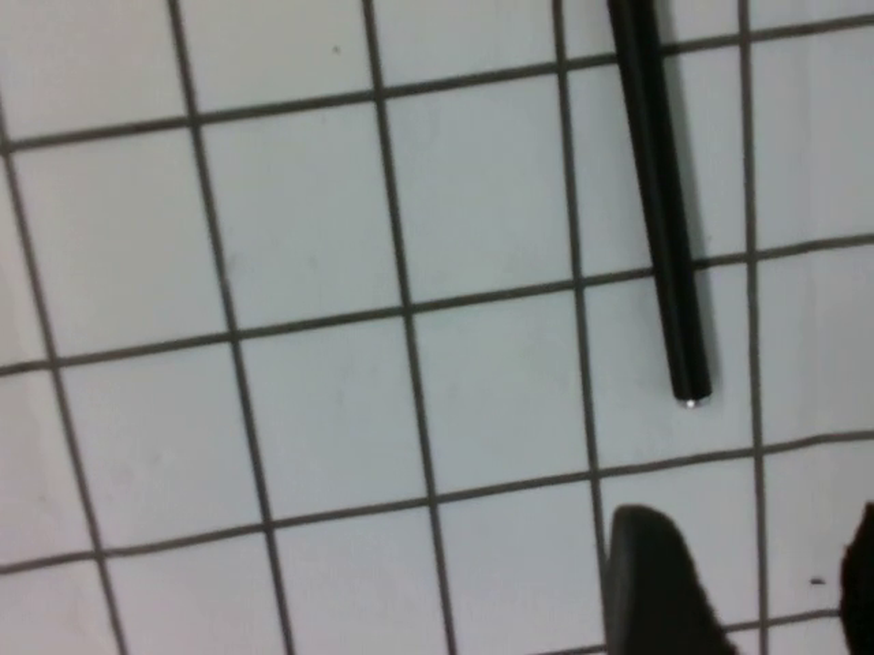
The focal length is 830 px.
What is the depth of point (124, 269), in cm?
23.3
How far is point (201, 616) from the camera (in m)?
0.264
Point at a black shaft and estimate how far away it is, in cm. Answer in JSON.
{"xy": [678, 330], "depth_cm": 24.2}
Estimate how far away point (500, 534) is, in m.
0.259
